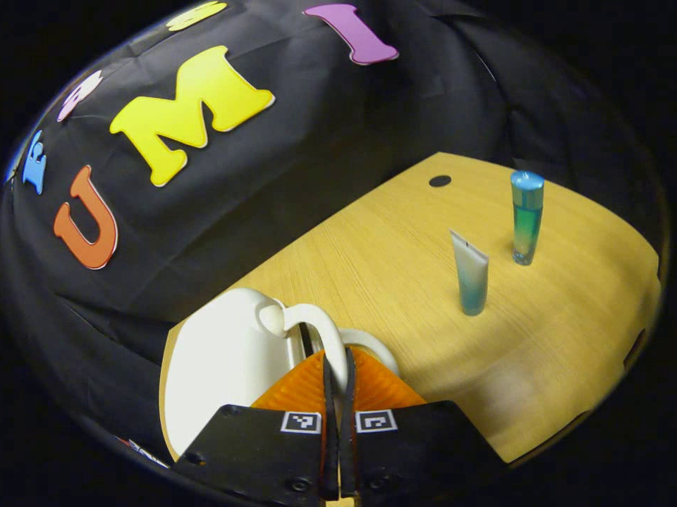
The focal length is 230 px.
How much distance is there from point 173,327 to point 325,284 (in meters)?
0.599

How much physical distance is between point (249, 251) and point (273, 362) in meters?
0.429

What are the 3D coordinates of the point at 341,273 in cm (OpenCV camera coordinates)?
(0.5, 3.7, 36.4)

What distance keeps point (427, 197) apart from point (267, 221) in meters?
0.349

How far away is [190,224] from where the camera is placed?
429mm

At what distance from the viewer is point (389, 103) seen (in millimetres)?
401

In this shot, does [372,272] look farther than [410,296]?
Yes

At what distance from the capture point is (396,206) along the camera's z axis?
429 mm

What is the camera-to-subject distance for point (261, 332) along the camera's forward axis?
14.9 cm

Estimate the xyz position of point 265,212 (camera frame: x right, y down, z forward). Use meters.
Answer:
(-0.163, -0.105, 0.475)

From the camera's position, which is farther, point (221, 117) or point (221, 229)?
point (221, 229)

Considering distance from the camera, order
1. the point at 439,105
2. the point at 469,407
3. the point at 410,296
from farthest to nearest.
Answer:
1. the point at 439,105
2. the point at 410,296
3. the point at 469,407

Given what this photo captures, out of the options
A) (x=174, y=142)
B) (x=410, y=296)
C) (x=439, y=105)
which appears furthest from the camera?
(x=439, y=105)

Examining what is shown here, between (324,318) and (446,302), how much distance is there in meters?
0.159

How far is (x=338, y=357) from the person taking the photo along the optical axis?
118 mm

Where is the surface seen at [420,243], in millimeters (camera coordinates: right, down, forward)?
(124, -17, 323)

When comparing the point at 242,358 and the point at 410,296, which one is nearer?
the point at 242,358

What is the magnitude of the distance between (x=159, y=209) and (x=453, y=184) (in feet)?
2.122

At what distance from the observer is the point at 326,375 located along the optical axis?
10.3 centimetres

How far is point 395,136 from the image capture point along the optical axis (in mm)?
455

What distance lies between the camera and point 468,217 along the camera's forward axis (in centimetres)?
30.6

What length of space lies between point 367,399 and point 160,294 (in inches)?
26.32

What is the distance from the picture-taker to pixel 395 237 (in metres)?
0.362
